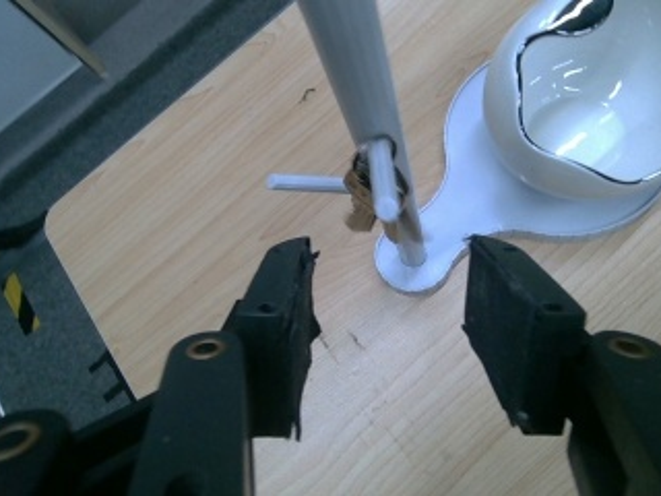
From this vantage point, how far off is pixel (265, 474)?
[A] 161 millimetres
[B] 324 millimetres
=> B
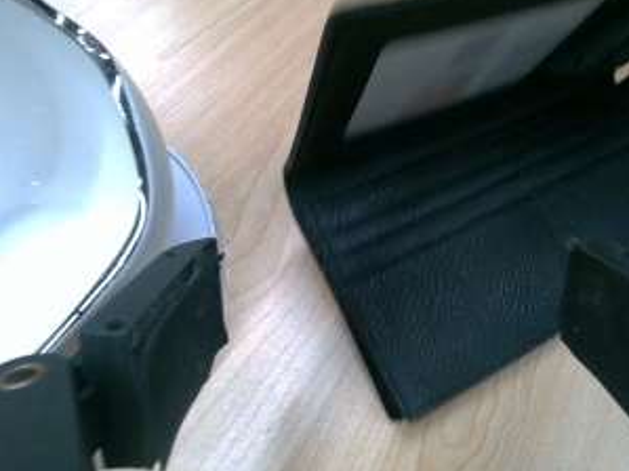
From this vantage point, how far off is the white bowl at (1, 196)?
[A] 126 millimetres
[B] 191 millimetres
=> B
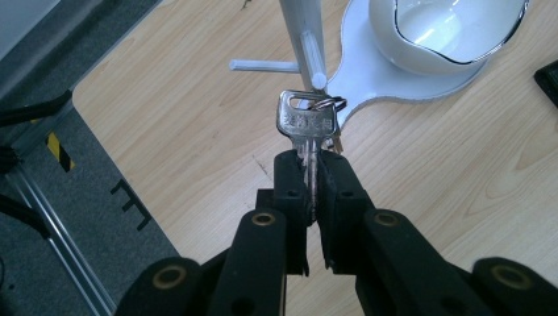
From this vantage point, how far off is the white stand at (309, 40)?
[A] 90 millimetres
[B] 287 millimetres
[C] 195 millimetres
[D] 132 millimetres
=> D
